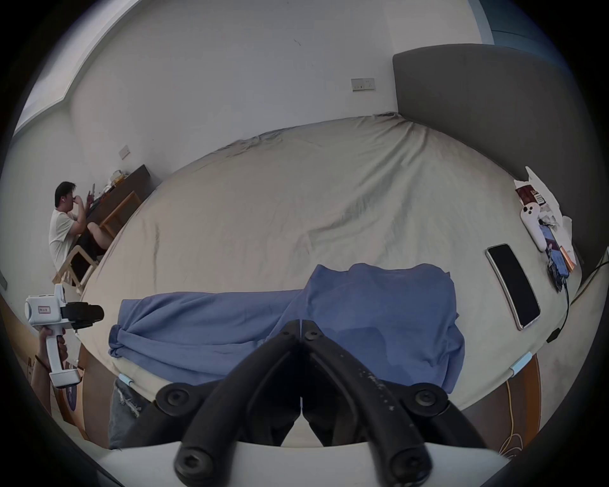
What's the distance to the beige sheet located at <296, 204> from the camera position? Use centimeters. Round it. 41 centimeters
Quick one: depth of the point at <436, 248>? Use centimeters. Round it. 25 centimeters
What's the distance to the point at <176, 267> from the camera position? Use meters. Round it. 0.35 meters
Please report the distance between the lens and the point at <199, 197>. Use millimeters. 601 millimeters
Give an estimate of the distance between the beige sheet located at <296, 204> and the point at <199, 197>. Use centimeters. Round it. 44 centimeters
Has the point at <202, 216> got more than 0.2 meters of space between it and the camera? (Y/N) Y
